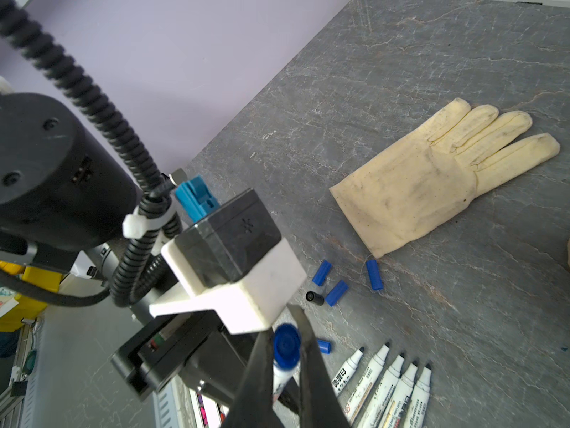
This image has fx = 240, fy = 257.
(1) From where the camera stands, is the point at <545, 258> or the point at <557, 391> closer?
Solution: the point at <557, 391>
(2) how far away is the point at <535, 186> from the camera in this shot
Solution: 27.5 cm
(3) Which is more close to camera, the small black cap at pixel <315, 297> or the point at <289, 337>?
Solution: the point at <289, 337>
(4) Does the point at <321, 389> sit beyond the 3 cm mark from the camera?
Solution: yes
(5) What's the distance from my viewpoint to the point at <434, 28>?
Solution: 43.4 cm
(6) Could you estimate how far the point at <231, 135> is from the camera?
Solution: 60.3 cm
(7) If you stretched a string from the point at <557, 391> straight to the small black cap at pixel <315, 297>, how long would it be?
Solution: 22.3 cm
